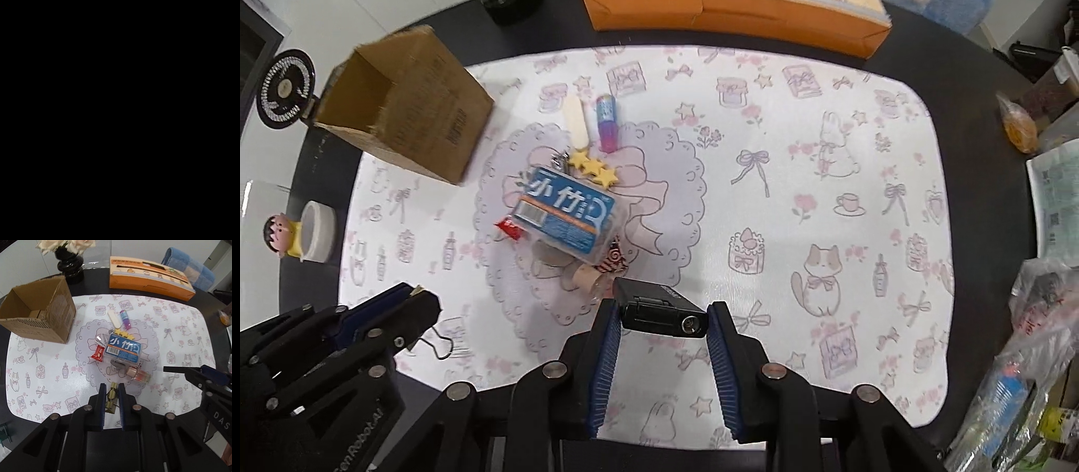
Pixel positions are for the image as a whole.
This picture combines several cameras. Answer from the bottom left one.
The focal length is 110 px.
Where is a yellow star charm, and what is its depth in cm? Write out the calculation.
Pixel: (124, 334)
Opposite edges: (113, 330), (134, 338)
Apparent size = sqrt((134 - 113)^2 + (338 - 330)^2) = 22 px
True size ≈ 6.0 cm
Distance = focal length * true size / apparent size = 110 * 6.0 / 22 = 30.0 cm
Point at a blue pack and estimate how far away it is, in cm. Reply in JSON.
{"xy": [123, 349], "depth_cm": 24.0}
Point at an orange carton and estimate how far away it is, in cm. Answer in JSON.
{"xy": [148, 281], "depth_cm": 27.8}
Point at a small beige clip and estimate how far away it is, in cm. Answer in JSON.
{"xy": [112, 399], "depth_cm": 11.4}
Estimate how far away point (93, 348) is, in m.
0.279
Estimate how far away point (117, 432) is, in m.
0.243
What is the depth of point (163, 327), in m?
0.306
